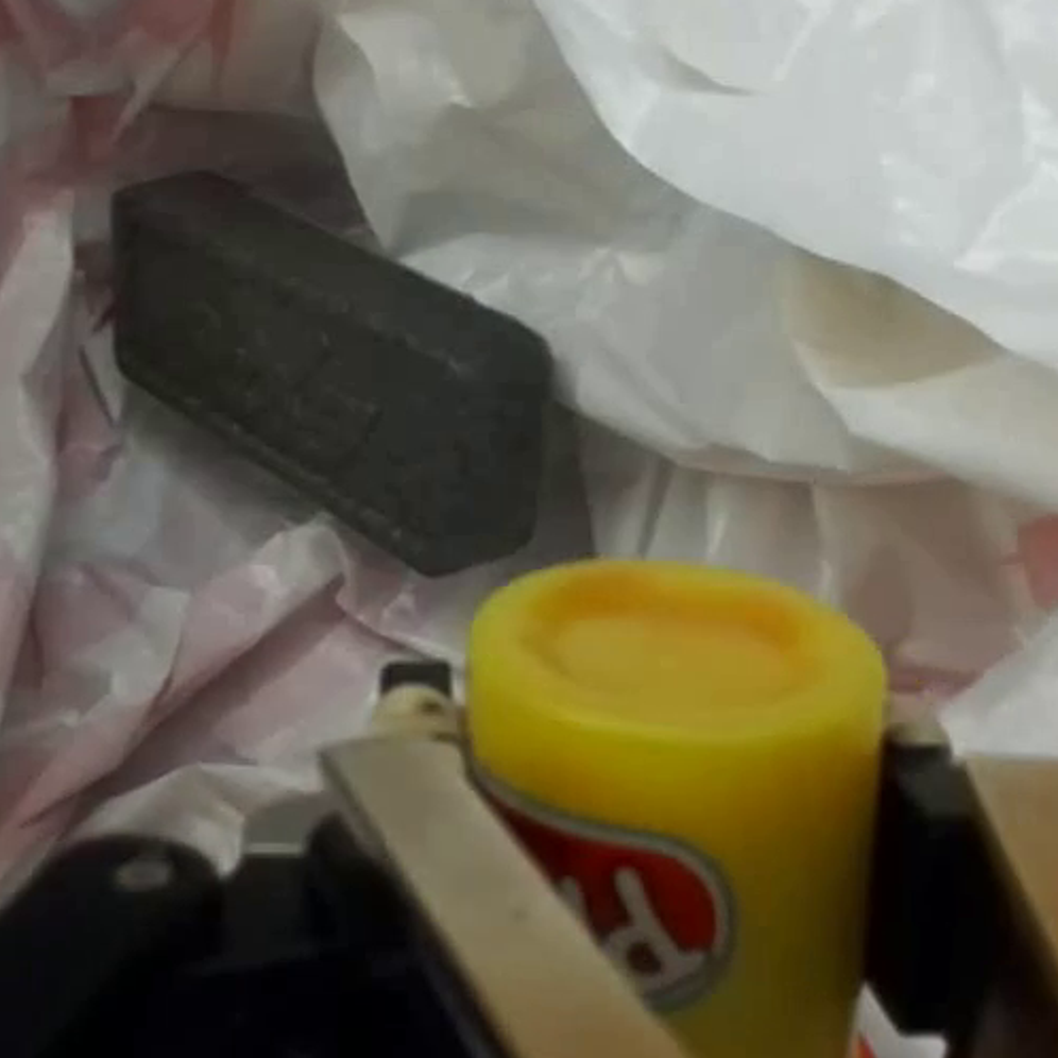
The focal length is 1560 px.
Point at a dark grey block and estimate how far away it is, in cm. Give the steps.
Position in the image: (330, 374)
Opposite edges: (267, 478), (382, 255)
Apparent size = sqrt((382 - 267)^2 + (478 - 255)^2) = 251 px
Physical size: about 5.6 cm
Distance from the camera = focal length * physical size / apparent size = 1560 * 5.6 / 251 = 34.8 cm
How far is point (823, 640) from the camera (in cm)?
14.7
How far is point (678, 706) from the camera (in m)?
0.135
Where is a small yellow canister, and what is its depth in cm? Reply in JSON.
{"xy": [689, 833], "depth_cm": 13.1}
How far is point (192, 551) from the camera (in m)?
0.378
